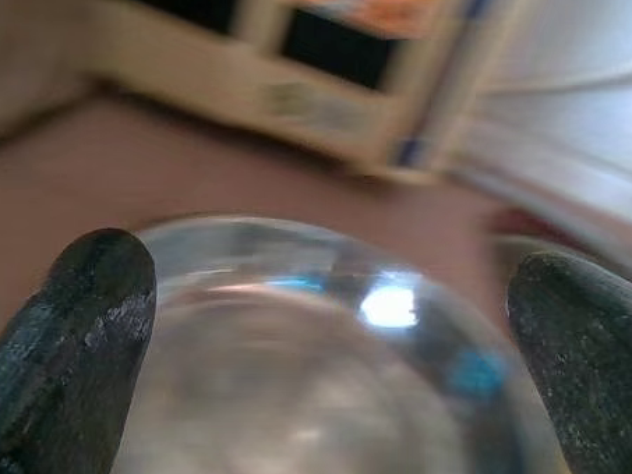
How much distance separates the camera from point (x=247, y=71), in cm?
About 31.5 centimetres
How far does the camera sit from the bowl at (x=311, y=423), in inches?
About 8.0 inches
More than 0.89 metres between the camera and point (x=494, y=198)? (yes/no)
No
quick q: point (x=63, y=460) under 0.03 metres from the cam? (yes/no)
No
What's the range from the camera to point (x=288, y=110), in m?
About 0.325 metres
